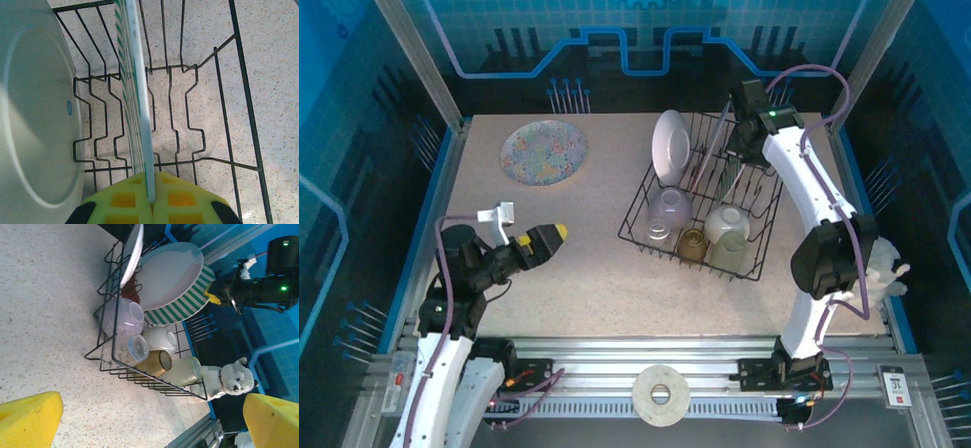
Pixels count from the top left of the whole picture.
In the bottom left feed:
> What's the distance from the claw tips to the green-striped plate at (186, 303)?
roughly 44.8 cm
